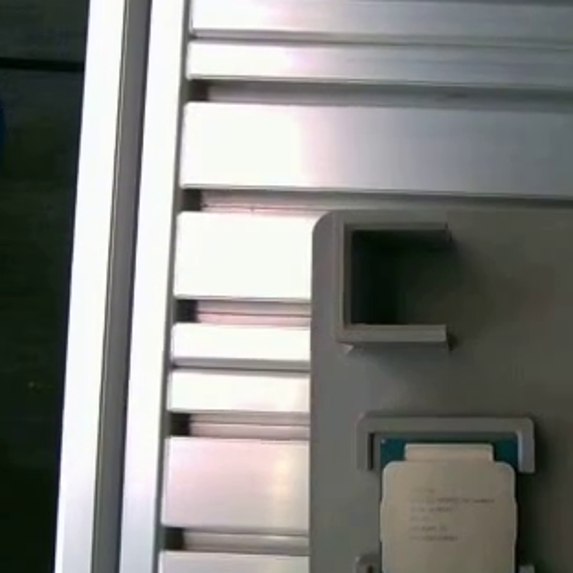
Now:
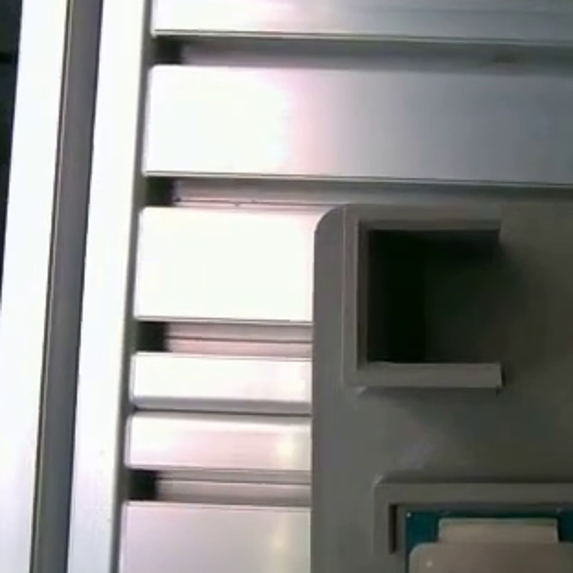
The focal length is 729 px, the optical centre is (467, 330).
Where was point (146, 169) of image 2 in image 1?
[183, 182]
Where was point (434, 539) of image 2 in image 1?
[401, 458]
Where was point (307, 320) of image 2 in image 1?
[307, 298]
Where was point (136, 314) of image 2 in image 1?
[176, 294]
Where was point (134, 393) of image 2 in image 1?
[174, 354]
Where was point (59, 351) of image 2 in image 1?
[117, 322]
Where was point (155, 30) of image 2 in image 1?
[189, 74]
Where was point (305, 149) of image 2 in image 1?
[306, 167]
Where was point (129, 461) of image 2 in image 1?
[170, 406]
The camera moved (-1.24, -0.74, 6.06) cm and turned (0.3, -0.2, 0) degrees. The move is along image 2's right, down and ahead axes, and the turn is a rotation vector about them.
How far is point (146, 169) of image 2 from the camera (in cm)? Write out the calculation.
Match in image 1: (183, 182)
Lens distortion: small
With the camera's turn undone = (183, 182) rotated by (-0.3, 0.2, 0) degrees = (186, 186)
Disparity in x = 186 - 146 = 40 px
Pixels from centre = 186 - 467 = -281 px
Depth = (focal length · move right - pixels from centre · move ahead) / disparity = (729 · (-1.24) - (-281) · 6.06) / 40 = (-903.96 - (-1702.86)) / 40 = 798.9 / 40 = 20.0 cm
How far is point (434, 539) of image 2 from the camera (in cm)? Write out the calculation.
Match in image 1: (401, 458)
Lens distortion: small
With the camera's turn undone = (401, 458) rotated by (-0.3, 0.2, 0) degrees = (404, 462)
Disparity in y = 462 - 539 = -77 px
Pixels from centre = 462 - 330 = 132 px
Depth = (focal length · move down - pixels from centre · move ahead) / disparity = (729 · (-0.74) - 132 · 6.06) / (-77) = (-539.46 - 799.92) / (-77) = -1339.38 / (-77) = 17.4 cm
